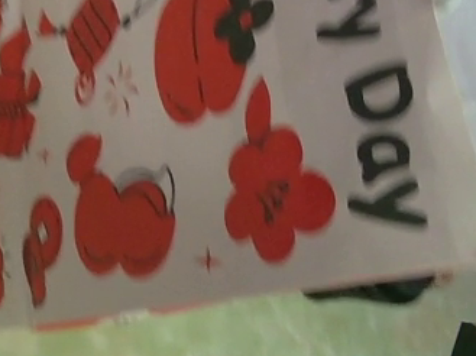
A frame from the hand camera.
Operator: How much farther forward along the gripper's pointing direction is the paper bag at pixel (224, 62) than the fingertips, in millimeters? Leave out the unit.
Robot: 113
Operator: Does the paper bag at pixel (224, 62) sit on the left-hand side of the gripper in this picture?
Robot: no
